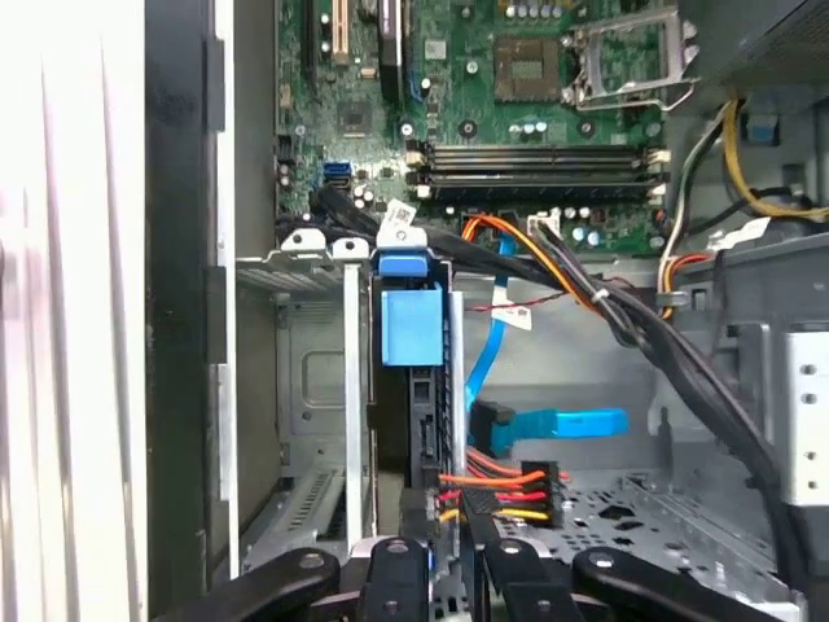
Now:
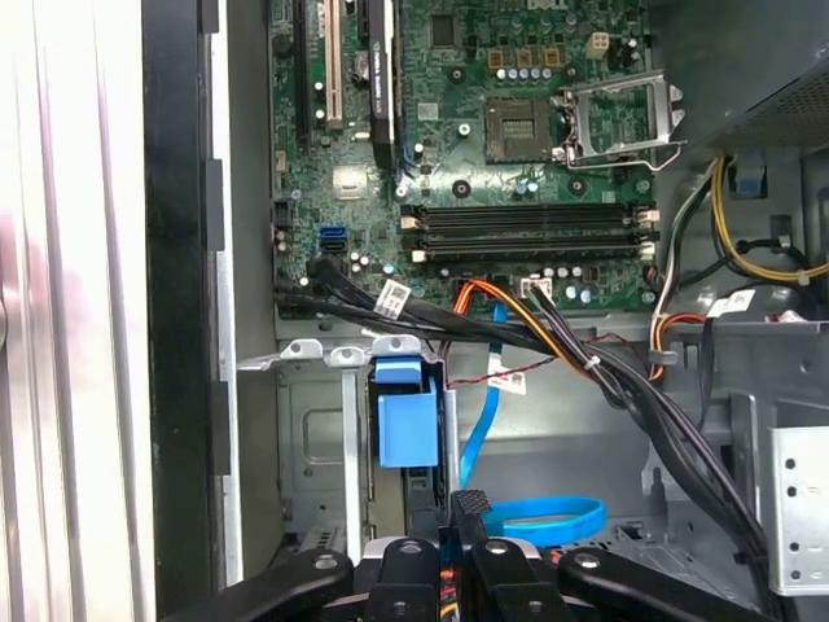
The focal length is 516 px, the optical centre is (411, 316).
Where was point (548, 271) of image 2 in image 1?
[555, 210]
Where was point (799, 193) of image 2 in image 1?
[813, 142]
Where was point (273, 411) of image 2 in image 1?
[272, 350]
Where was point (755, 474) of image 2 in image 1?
[767, 407]
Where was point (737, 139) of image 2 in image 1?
[752, 74]
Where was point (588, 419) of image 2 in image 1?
[594, 369]
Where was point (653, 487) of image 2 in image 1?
[660, 428]
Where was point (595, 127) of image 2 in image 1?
[605, 69]
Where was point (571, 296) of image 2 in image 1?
[579, 238]
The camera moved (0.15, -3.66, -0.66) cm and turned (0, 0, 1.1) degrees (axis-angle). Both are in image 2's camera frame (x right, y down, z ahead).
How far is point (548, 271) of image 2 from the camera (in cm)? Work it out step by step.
Same point in image 1: (555, 210)
Lens distortion: small
Corrected for the turn = (555, 210) rotated by (0, 0, -1.1) degrees = (553, 207)
Parallax in y = 207 - 271 = -64 px
Pixels from centre = 207 - 316 = -109 px
Depth = (focal length × move down - pixels from centre × move ahead) / parallax = (516 × (-3.66) - (-109) × (-0.66)) / (-64) = (-1888.56 - 71.94) / (-64) = -1960.5 / (-64) = 30.6 cm
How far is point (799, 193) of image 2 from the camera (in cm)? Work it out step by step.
Same point in image 1: (813, 142)
Lens distortion: small
Corrected for the turn = (813, 142) rotated by (0, 0, -1.1) degrees = (810, 134)
Parallax in y = 134 - 193 = -59 px
Pixels from centre = 134 - 316 = -182 px
Depth = (focal length × move down - pixels from centre × move ahead) / parallax = (516 × (-3.66) - (-182) × (-0.66)) / (-59) = (-1888.56 - 120.12) / (-59) = -2008.68 / (-59) = 34.0 cm
